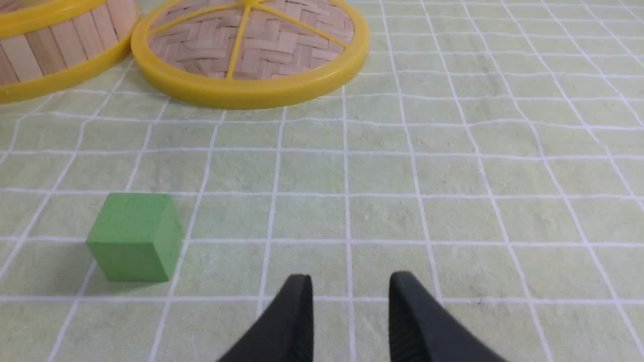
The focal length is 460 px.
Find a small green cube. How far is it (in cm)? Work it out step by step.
Location: (135, 237)
Endpoints: (88, 236), (181, 238)
Apparent size = sqrt((181 - 88)**2 + (238 - 236)**2) = 93 px
Physical size ~ 5.0 cm
Depth = focal length * physical size / apparent size = 460 * 5.0 / 93 = 24.7 cm
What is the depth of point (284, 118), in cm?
36.2
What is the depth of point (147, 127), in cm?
35.3
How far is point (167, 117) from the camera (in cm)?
36.4
